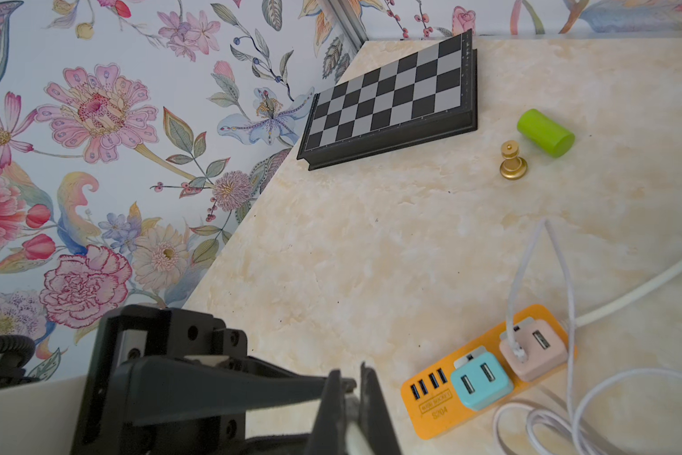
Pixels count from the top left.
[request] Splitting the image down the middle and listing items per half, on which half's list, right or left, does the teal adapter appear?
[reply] right
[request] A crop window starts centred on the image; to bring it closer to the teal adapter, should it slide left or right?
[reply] right
